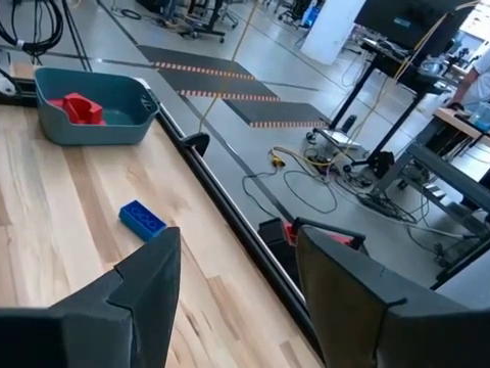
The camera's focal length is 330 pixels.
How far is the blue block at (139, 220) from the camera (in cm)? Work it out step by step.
Physical size ~ 4.4 cm
Edge pixels: (131, 231), (149, 209)
Size in pixels = sqrt((149 - 131)**2 + (231 - 209)**2) = 28 px
Depth = focal length * physical size / size in pixels = 330 * 4.4 / 28 = 51.9 cm
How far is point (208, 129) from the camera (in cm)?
292.3
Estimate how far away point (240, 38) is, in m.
5.542
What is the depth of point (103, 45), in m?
3.583
